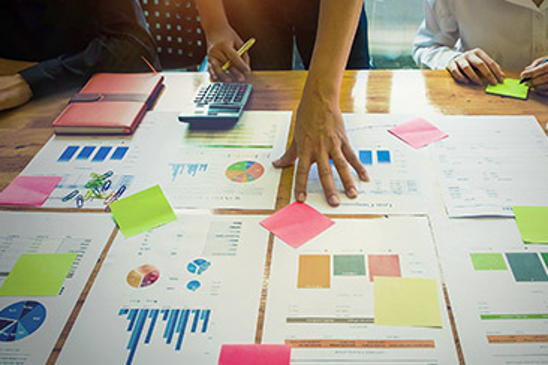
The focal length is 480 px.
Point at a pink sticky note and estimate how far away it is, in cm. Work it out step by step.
Position in the image: (297, 223)
Opposite edges: (261, 225), (333, 222)
Apparent size = sqrt((333 - 261)**2 + (225 - 222)**2) = 72 px
Physical size ~ 9.0 cm
Depth = focal length * physical size / apparent size = 480 * 9.0 / 72 = 60.0 cm
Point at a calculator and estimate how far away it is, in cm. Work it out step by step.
Position in the image: (217, 105)
Opposite edges: (178, 120), (250, 89)
Apparent size = sqrt((250 - 178)**2 + (120 - 89)**2) = 78 px
Physical size ~ 13.0 cm
Depth = focal length * physical size / apparent size = 480 * 13.0 / 78 = 80.0 cm
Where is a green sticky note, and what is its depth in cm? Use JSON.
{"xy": [38, 275], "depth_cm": 54.6}
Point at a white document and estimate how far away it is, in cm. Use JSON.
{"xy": [500, 168], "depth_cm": 68.5}
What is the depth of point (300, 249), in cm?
57.1
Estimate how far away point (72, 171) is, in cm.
69.6
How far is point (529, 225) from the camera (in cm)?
59.6
